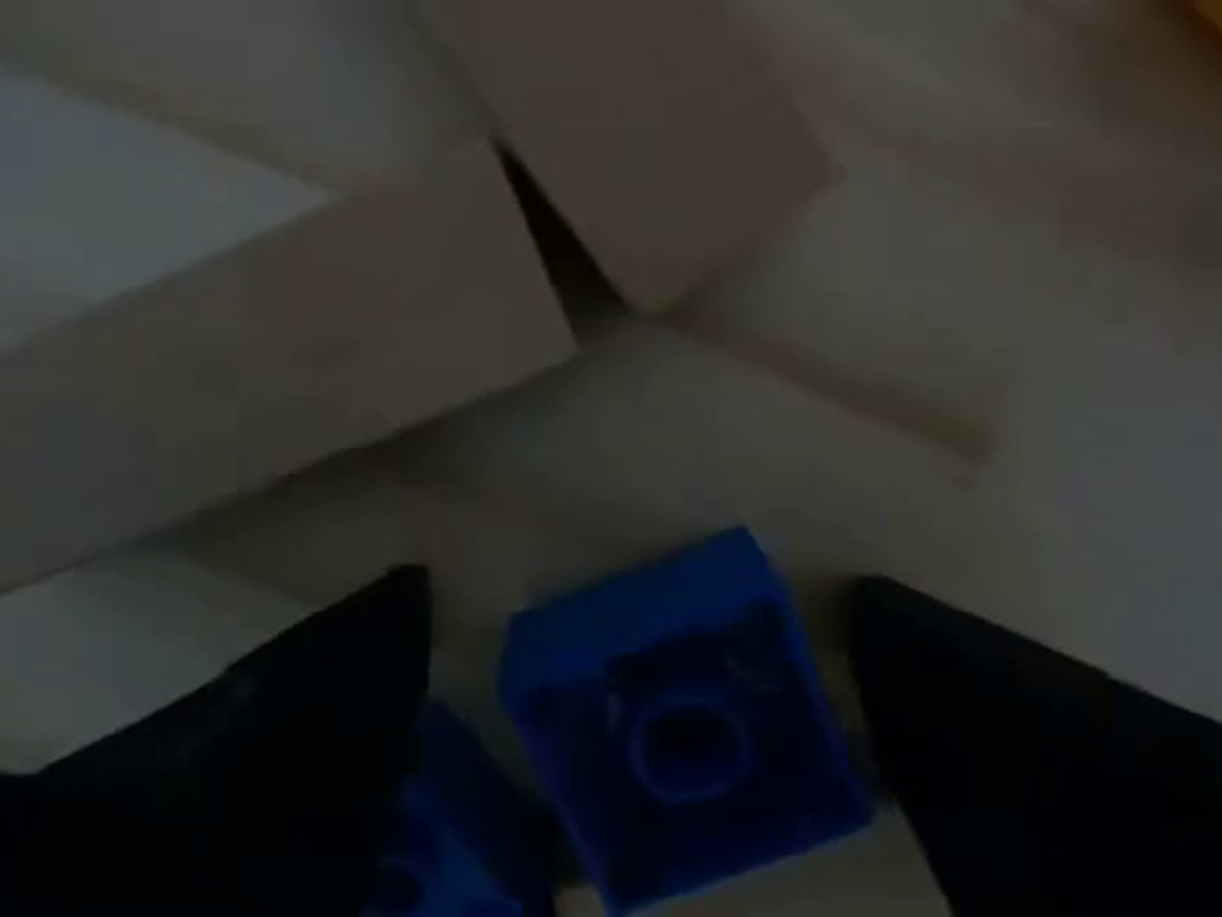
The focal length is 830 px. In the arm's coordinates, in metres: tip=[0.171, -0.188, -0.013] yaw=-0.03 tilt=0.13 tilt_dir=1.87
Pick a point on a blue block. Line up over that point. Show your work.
Blue block: pixel (678, 719)
Spot straight below the gripper: (648, 603)
Gap right in the image ~ 0.003 m
Gap up in the image ~ -0.008 m
Image right, in the arm's axes = (cos(yaw), sin(yaw)) = (cos(-0.03), sin(-0.03)) = (1.000, -0.030)
Image up, in the arm's axes = (-sin(yaw), cos(yaw)) = (0.030, 1.000)
Move = gap right * image right + gap up * image up = 0.003 * (1.000, -0.030) + (-0.008) * (0.030, 1.000) = (0.003, -0.008) m
Target = tip + move = (0.171, -0.188) + (0.003, -0.008) = (0.174, -0.196) m
Distance to move = sqrt(0.003**2 + (-0.008)**2) = 0.009 m
Lined up already (within 0.02 m)? 0.009 < 0.02, so yes
